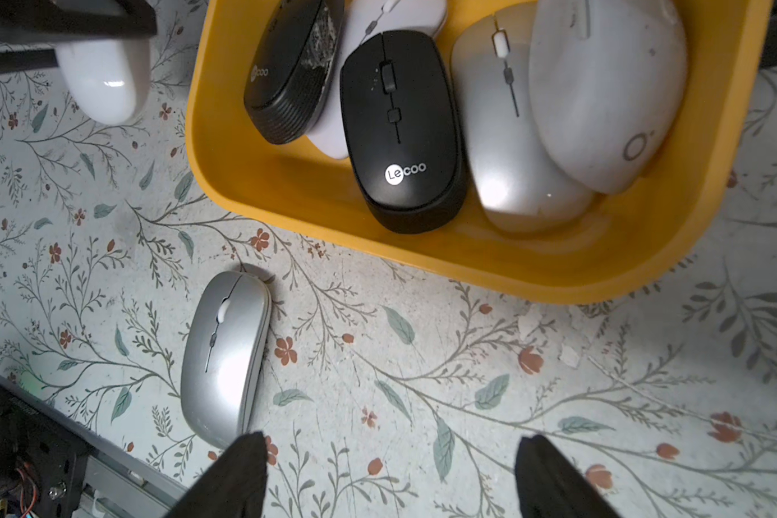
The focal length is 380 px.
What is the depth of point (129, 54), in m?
0.215
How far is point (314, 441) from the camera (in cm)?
24.5
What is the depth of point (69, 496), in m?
0.320
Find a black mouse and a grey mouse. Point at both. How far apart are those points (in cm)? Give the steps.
Black mouse: at (398, 106), depth ≈ 19.0 cm
Grey mouse: at (226, 340), depth ≈ 24.8 cm
Gap across the image ≈ 16.8 cm
Depth gap = 24.8 − 19.0 = 5.8 cm
Straight-line distance = √(gap across the image² + depth gap²) = √(16.8² + 5.8²) = 17.8 cm
